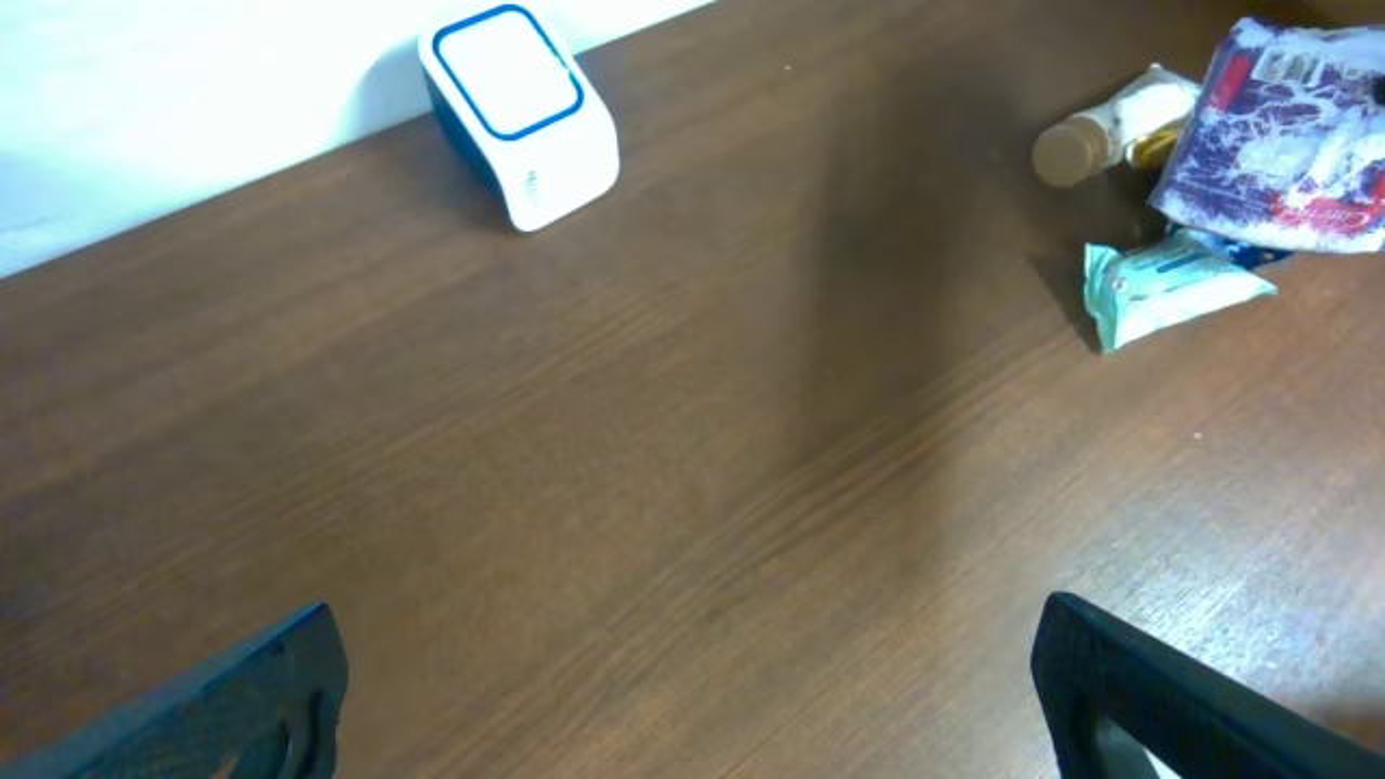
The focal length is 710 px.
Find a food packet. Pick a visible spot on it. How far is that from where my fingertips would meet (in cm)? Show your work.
Where the fingertips would meet: pixel (687, 640), depth ≈ 9.5 cm
Food packet: pixel (1156, 284), depth ≈ 48.1 cm
Ahead = object depth - fingertip depth = 48.1 - 9.5 = 38.6 cm
Right of the fingertips ≈ 32.0 cm
Down from the fingertips ≈ -10.8 cm
Distance = sqrt(ahead^2 + right^2 + down^2) = sqrt(38.6^2 + 32.0^2 + (-10.8)^2) = 51.3 cm
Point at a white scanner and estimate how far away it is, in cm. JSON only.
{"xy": [526, 122], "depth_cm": 44.5}
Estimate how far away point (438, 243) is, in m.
0.476
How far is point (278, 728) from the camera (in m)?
0.081
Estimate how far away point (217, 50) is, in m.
0.410
